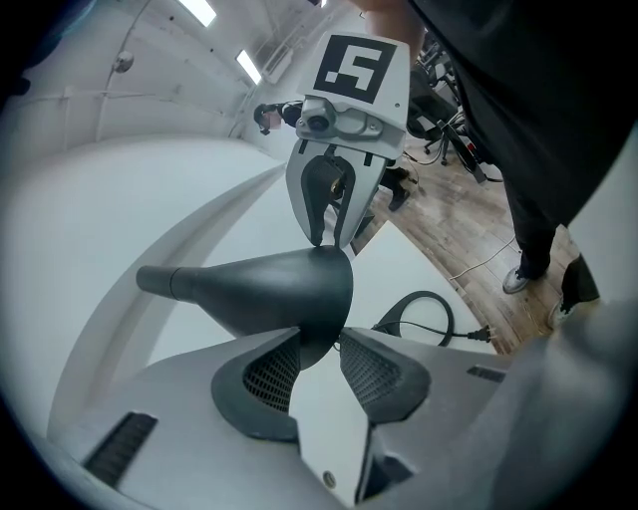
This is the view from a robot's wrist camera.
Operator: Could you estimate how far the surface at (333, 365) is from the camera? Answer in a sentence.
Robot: The estimated depth of the surface at (333, 365) from the camera is 44.9 cm.
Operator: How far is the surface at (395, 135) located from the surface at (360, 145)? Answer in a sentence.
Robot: The vector from the surface at (395, 135) to the surface at (360, 145) has a length of 3.3 cm.
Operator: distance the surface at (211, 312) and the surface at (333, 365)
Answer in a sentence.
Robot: The actual distance between the surface at (211, 312) and the surface at (333, 365) is close to 47.6 cm.
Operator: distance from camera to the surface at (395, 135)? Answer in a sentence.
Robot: The distance between the lens and the surface at (395, 135) is 10.4 cm.
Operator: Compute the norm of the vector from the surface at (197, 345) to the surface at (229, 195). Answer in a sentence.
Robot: The surface at (197, 345) and the surface at (229, 195) sit about 106.4 cm from each other.
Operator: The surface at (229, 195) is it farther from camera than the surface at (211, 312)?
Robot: yes
